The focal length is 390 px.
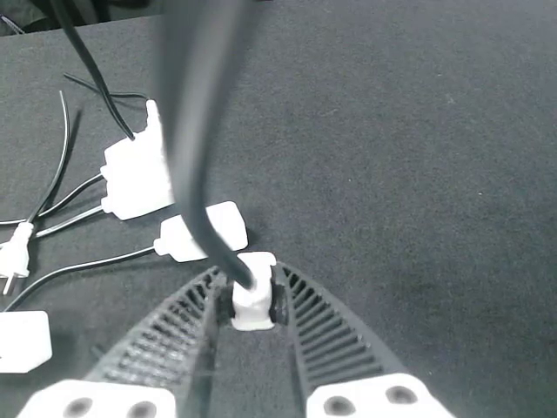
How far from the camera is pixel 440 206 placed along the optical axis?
0.789 ft

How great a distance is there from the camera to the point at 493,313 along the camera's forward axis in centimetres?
20.9

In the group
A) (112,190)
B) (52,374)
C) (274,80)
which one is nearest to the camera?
(52,374)

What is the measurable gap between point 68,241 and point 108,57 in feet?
0.557

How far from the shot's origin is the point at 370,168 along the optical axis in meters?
0.259

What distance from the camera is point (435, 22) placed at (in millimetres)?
313

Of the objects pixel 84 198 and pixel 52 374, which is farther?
pixel 84 198

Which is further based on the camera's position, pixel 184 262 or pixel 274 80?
pixel 274 80

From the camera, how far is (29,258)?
26.0 cm

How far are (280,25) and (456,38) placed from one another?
139 millimetres

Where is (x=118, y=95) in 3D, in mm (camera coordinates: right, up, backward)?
(-123, 86, -316)

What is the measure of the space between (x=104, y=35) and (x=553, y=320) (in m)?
0.394

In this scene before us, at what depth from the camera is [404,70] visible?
0.965 ft

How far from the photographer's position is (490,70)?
28.4 centimetres

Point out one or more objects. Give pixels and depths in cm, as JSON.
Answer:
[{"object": "corded plug", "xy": [253, 308], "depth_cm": 11.7}]

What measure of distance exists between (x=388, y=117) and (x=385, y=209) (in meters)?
0.072

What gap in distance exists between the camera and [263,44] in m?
0.326

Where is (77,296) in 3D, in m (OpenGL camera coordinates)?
(-0.120, -0.057, -0.243)
